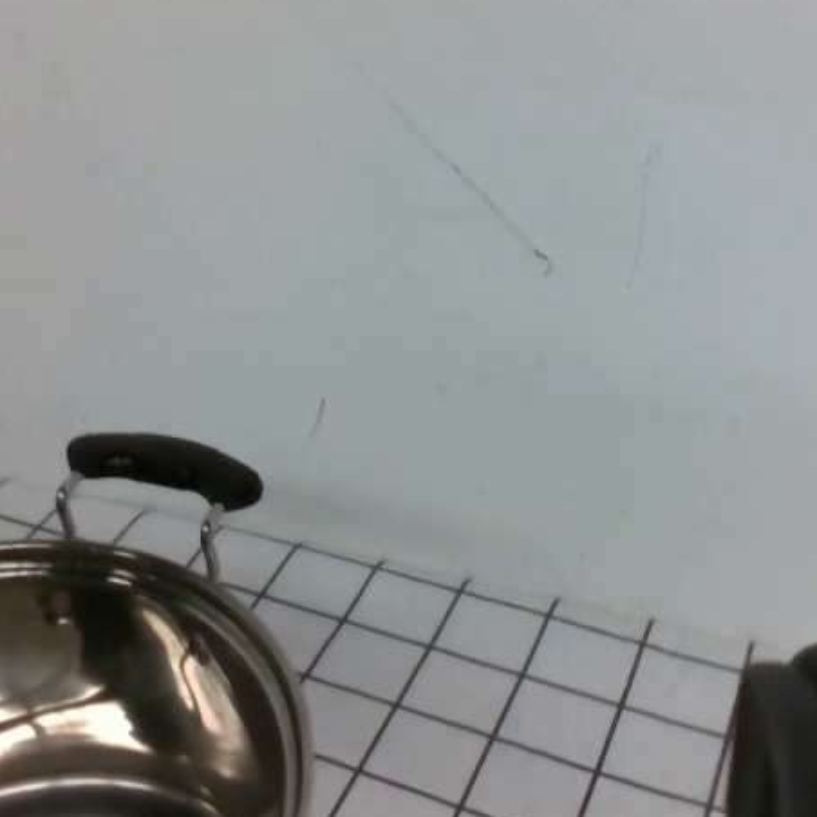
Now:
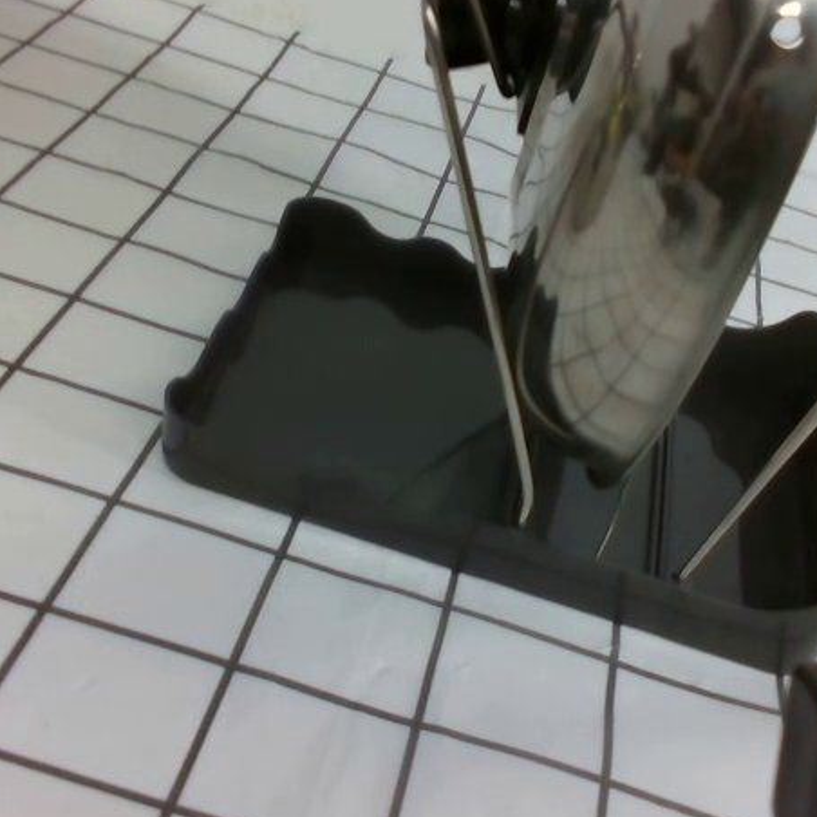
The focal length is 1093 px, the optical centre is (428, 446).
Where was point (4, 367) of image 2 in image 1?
out of view
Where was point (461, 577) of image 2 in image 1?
out of view
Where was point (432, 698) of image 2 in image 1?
out of view
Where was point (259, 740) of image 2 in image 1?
out of view
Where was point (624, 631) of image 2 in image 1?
out of view
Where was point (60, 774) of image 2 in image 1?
out of view
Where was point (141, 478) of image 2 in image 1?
out of view
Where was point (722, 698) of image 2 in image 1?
out of view
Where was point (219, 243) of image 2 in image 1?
out of view
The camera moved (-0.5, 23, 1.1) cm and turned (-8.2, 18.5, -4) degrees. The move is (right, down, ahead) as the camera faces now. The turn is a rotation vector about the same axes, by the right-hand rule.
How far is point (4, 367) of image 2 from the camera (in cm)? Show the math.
Match in image 1: out of view, so can't triangulate
Depth by eye ≈ 32.7 cm
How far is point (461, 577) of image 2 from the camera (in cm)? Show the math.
Match in image 1: out of view, so can't triangulate
Depth by eye ≈ 30.8 cm
